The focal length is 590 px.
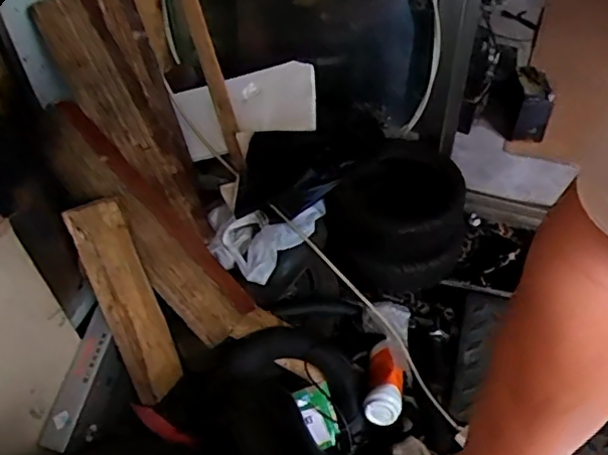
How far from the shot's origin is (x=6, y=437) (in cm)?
85.4

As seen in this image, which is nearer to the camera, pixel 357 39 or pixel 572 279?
pixel 572 279

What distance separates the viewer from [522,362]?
366 millimetres

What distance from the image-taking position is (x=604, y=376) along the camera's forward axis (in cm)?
35.4

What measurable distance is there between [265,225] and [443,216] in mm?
314

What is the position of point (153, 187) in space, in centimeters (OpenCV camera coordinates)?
(-25.2, -6.7, 98.5)

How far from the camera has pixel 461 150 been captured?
4.660ft

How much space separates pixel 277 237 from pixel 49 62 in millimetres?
478

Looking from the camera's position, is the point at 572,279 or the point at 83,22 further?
the point at 83,22

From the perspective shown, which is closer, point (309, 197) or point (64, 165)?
point (64, 165)

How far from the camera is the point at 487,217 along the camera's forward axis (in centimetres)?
122.7

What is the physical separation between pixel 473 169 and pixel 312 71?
50.6 cm

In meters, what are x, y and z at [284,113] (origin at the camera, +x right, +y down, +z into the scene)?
(-0.039, -0.226, 1.160)

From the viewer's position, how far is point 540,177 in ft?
4.275

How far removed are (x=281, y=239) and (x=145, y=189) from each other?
0.246m

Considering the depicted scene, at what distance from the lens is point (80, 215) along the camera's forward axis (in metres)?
0.870

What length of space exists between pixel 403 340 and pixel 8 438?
64.7 centimetres

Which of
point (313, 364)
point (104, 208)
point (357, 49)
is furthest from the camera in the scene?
point (357, 49)

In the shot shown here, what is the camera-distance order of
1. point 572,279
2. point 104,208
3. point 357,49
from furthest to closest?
point 357,49
point 104,208
point 572,279

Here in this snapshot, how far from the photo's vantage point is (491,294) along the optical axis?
1110 millimetres

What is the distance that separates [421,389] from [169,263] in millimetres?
481

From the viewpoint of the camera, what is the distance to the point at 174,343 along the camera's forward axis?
3.334 ft

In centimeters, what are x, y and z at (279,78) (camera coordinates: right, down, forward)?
(-4.8, -28.8, 113.2)
